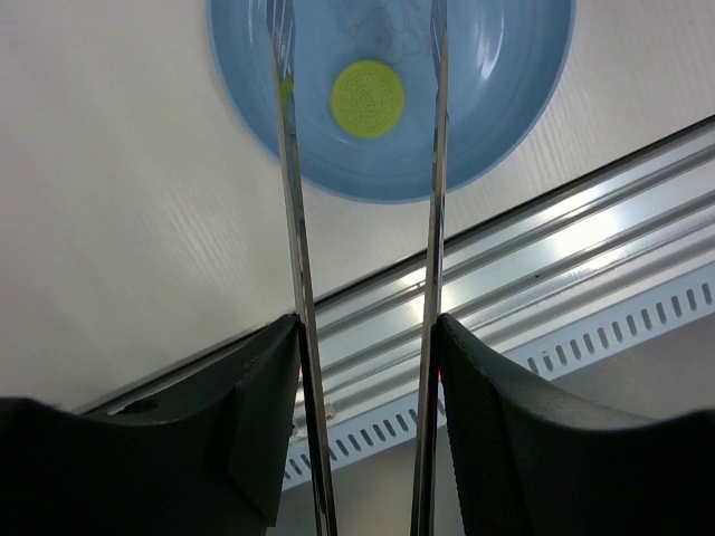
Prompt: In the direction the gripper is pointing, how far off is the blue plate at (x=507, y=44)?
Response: 18.6 cm

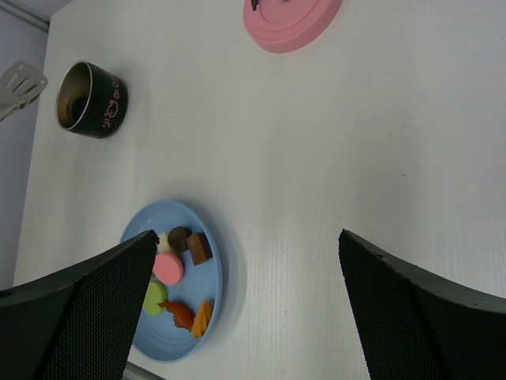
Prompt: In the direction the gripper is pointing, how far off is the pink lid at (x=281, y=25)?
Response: 28.4 cm

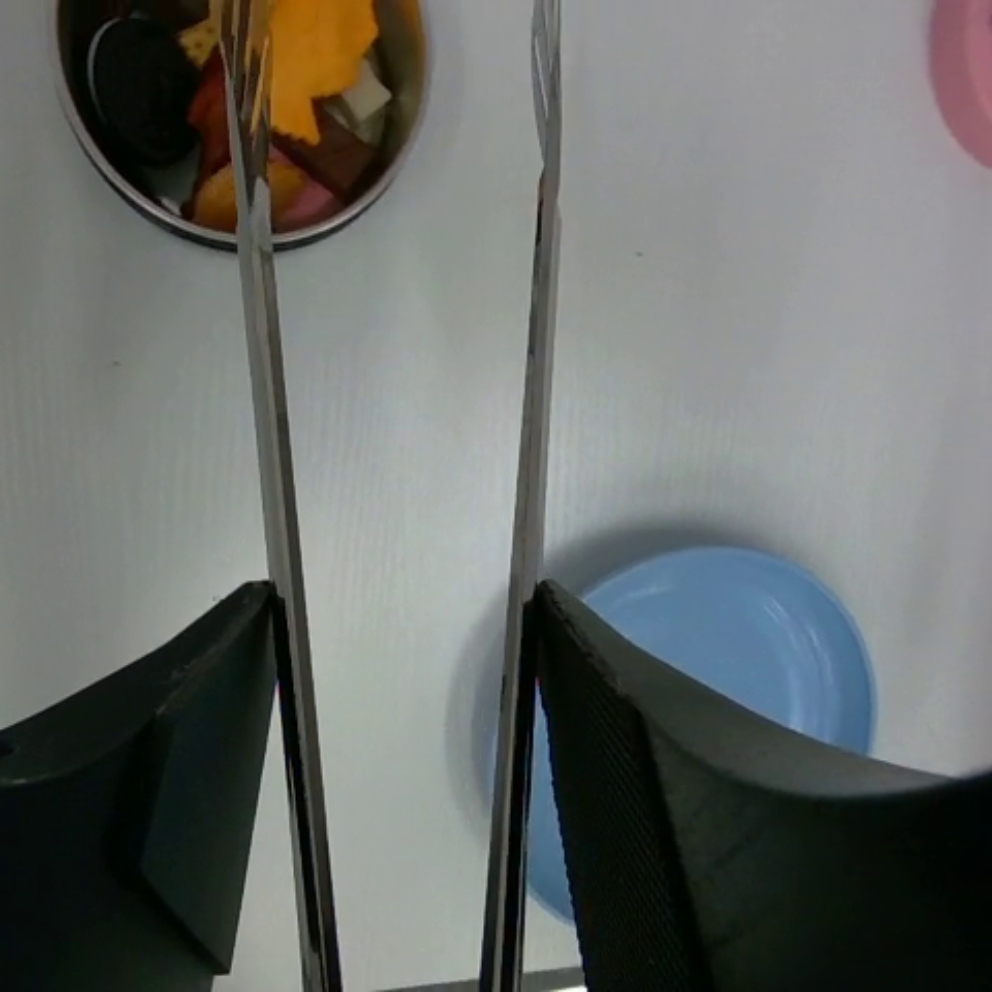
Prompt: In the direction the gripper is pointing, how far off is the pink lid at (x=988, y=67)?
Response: 29.2 cm

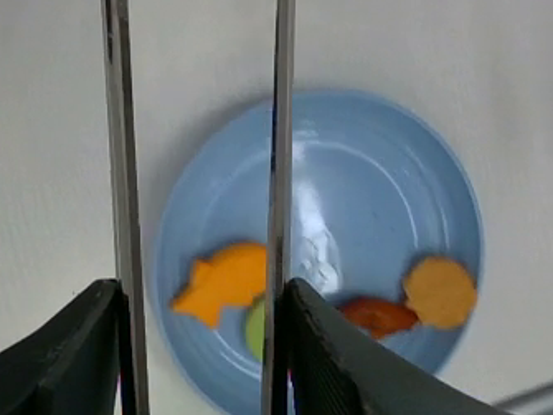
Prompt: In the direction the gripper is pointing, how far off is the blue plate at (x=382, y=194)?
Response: 17.6 cm

